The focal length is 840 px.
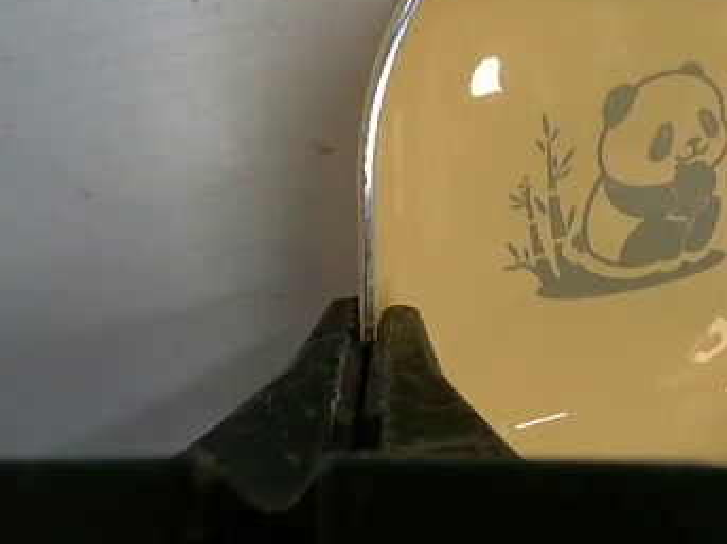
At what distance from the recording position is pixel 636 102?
0.545 feet

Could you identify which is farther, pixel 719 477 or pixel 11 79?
pixel 11 79

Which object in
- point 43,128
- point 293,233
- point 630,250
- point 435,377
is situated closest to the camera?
point 435,377

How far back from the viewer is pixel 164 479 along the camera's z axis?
0.129 feet

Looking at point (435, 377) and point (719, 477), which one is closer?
point (719, 477)

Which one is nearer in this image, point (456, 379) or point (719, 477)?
point (719, 477)

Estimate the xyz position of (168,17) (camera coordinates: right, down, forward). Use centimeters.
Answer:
(-3.1, -4.1, 13.2)

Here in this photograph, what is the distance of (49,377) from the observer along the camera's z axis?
0.481 ft

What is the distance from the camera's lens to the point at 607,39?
15.9 cm

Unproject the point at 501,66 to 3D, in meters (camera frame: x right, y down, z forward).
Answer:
(0.026, -0.039, 0.154)

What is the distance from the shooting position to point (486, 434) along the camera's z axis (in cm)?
8.9

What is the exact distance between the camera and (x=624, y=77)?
0.535 ft

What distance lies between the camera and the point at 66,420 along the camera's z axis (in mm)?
151

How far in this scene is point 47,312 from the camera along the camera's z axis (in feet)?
0.47

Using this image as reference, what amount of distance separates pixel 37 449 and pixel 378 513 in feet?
0.43

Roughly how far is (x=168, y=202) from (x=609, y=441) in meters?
0.11

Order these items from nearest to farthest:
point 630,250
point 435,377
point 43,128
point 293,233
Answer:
point 435,377
point 43,128
point 293,233
point 630,250

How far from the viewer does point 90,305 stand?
0.14 meters

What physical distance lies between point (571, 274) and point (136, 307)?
8.8 centimetres

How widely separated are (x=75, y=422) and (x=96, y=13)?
0.07 metres

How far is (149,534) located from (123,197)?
0.361 ft

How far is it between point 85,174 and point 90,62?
0.02 metres

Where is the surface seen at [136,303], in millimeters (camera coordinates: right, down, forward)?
(-39, 5, 148)
